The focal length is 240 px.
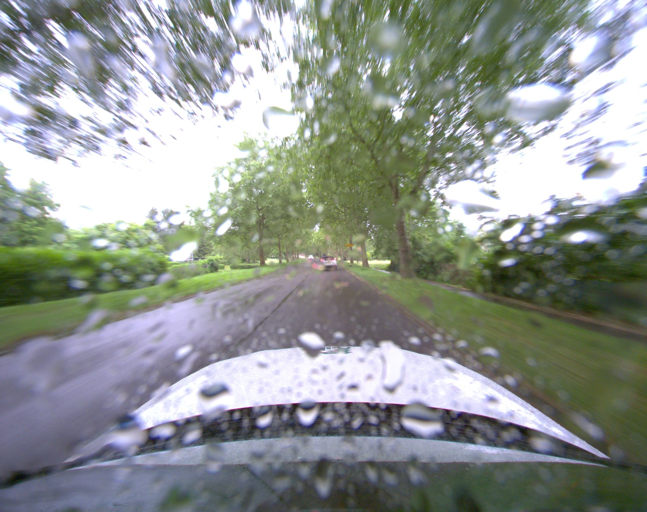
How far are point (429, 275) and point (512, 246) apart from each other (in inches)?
467

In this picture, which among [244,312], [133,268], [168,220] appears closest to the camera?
[244,312]

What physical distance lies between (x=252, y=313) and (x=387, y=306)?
3.86 metres

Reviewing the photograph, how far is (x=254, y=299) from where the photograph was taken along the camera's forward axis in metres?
8.87

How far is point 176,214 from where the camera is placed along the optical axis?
77.3 meters

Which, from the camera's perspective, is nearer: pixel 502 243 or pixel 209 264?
pixel 502 243

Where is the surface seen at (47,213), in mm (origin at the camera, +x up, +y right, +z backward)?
(6610, -45782, -39560)

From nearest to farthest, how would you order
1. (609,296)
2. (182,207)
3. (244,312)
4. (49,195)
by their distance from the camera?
(244,312), (609,296), (182,207), (49,195)

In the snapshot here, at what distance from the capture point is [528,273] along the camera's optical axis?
43.3 ft

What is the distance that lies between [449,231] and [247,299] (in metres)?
33.8

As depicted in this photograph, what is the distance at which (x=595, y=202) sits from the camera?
31.7 ft

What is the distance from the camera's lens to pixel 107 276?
1492cm

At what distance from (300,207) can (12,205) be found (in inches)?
1546

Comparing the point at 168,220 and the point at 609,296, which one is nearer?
the point at 609,296

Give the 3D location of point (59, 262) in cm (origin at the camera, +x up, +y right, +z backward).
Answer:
(-41, -1352, -1217)

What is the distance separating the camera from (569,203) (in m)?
11.8

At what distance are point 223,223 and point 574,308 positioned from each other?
27.3 metres

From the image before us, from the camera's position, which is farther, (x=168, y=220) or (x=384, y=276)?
(x=168, y=220)

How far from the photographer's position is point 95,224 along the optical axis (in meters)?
24.2

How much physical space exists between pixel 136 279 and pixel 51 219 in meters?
41.5

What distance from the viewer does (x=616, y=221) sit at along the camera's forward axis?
1040 centimetres

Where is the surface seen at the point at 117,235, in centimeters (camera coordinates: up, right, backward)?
(179, -2059, -2367)

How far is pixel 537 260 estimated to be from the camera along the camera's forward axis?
37.2 feet
